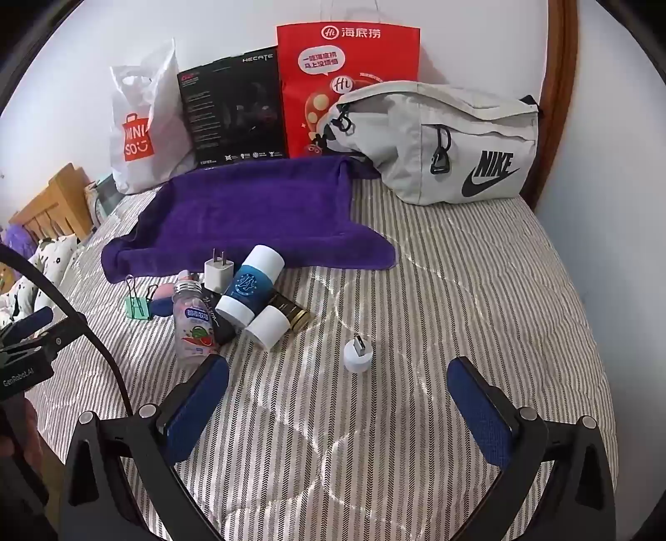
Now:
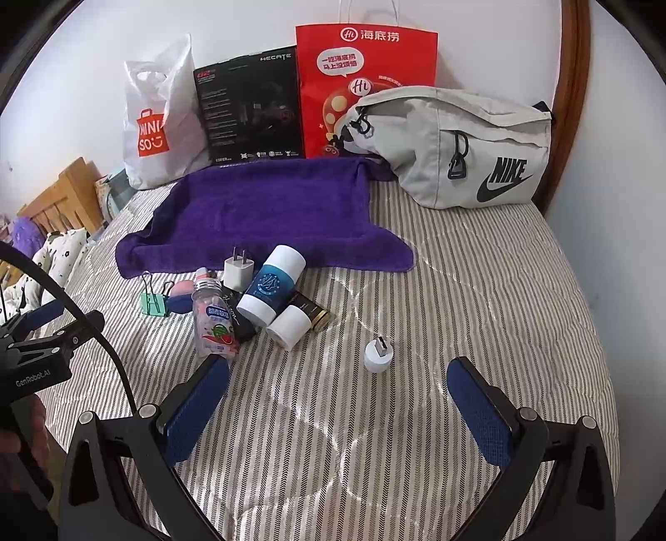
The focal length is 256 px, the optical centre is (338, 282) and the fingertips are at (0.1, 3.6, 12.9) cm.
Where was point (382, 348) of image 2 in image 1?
[360, 347]
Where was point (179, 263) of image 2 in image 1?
[162, 266]
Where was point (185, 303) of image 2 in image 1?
[167, 305]
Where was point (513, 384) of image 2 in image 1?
[502, 382]
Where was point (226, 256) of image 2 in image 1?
[206, 257]
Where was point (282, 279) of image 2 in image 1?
[260, 279]
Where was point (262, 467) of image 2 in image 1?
[243, 470]
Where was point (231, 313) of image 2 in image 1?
[211, 315]
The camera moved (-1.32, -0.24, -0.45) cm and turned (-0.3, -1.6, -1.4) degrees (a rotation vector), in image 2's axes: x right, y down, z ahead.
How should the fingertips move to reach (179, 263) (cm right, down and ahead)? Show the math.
In image 1: (162, 266)
Lens distortion: too large to triangulate
Estimated depth ≈ 27.9 cm
Right of the camera ≈ -20.2 cm
Down from the camera ≈ -2.4 cm
Offset = (right, down, depth) − fingertips = (-20.2, -2.4, 27.9) − (0.1, 3.6, 12.9) = (-20.3, -6.0, 15.0) cm
Is that point where the fingertips would close? no
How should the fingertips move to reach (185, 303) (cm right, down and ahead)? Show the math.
In image 1: (167, 305)
Lens distortion: too large to triangulate
Estimated depth ≈ 24.6 cm
Right of the camera ≈ -17.0 cm
Down from the camera ≈ 2.2 cm
Offset = (right, down, depth) − fingertips = (-17.0, 2.2, 24.6) − (0.1, 3.6, 12.9) = (-17.1, -1.4, 11.7) cm
Is that point where the fingertips would close? no
